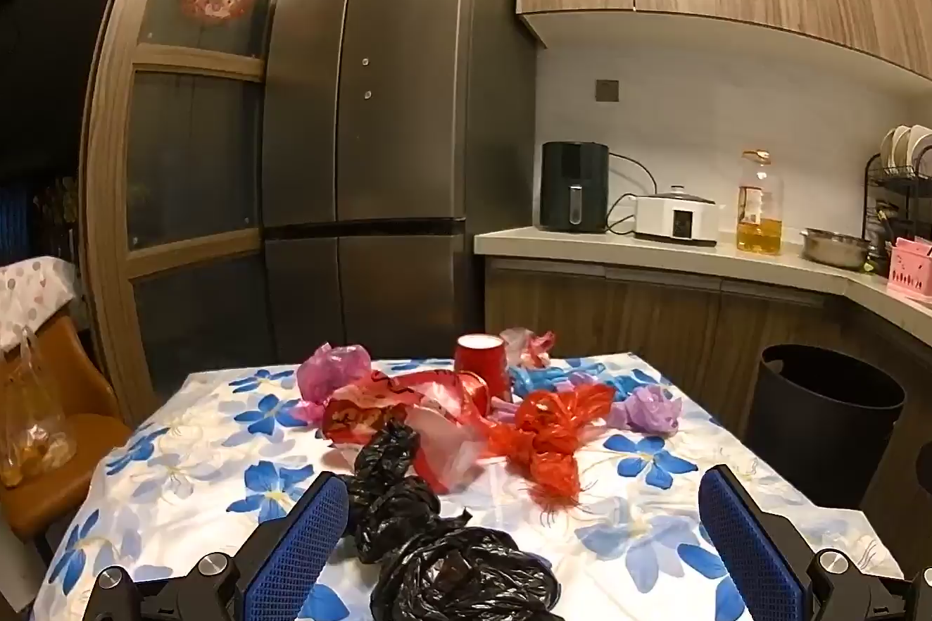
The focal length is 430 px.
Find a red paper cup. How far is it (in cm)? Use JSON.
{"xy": [479, 353], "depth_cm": 45.3}
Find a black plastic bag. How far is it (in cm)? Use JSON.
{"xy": [456, 591], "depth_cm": 21.0}
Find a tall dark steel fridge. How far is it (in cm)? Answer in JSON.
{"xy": [401, 64], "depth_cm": 85.1}
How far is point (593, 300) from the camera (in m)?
1.060
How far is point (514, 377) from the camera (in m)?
0.475
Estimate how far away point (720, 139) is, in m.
1.286
